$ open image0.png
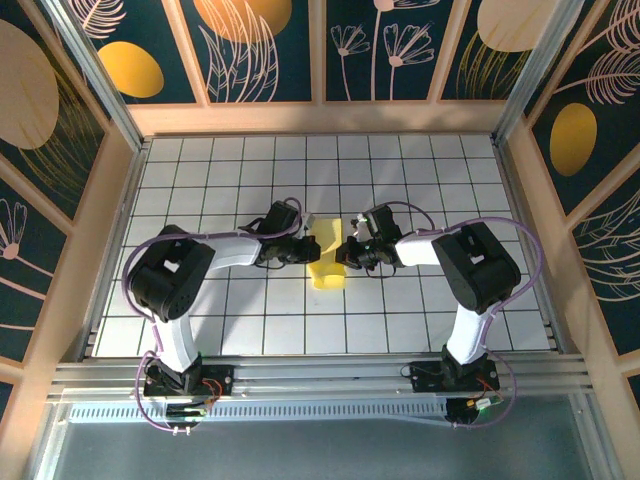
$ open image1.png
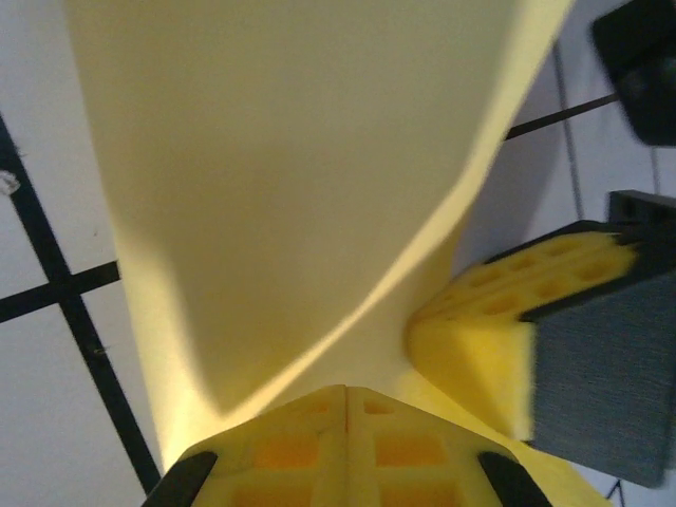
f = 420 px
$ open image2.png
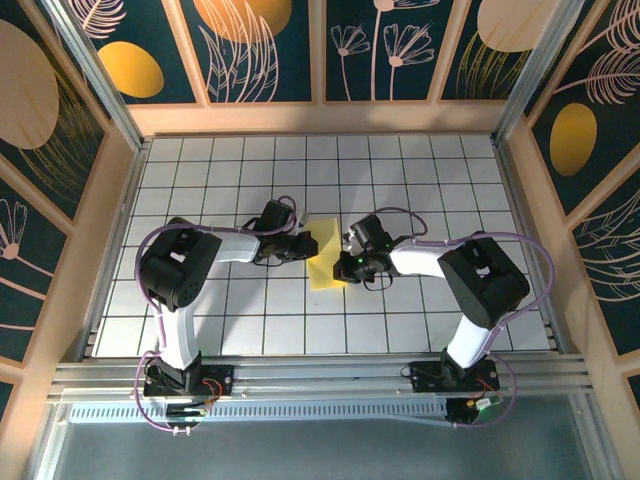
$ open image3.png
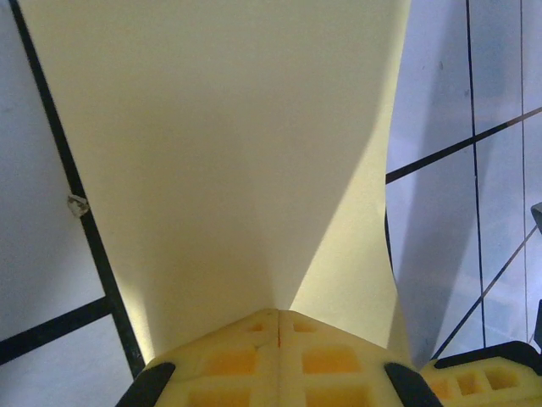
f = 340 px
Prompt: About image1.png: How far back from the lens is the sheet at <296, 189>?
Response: Looks like 11 cm.

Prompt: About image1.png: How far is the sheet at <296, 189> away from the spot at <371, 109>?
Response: 4 cm or so.

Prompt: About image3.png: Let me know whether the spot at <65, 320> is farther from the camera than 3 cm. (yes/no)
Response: yes

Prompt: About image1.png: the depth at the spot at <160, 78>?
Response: Depth: 9 cm.

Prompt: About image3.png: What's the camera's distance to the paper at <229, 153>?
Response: Maybe 8 cm.

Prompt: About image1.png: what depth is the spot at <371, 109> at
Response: I'd estimate 12 cm.

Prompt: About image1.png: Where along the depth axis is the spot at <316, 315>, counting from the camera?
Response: 11 cm.

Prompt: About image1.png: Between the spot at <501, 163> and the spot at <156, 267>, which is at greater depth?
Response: Looks like the spot at <501, 163>.

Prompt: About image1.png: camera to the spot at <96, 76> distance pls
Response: I'd say 8 cm.

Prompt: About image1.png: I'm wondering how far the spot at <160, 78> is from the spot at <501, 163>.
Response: The distance is about 12 cm.

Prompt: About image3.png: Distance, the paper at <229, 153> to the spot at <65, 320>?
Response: Roughly 5 cm in a straight line.

